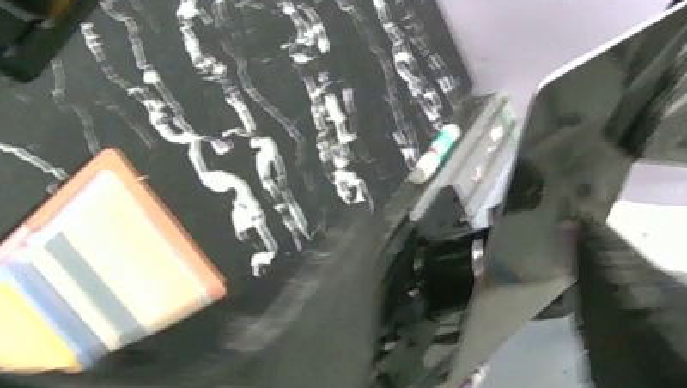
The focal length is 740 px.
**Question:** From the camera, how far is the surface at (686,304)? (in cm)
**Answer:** roughly 8.5 cm

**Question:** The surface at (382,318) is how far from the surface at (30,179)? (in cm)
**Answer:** roughly 26.6 cm

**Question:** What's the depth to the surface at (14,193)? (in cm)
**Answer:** roughly 35.6 cm

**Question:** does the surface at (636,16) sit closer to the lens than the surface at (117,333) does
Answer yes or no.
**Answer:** no

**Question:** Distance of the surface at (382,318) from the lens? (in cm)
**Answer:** roughly 54.5 cm

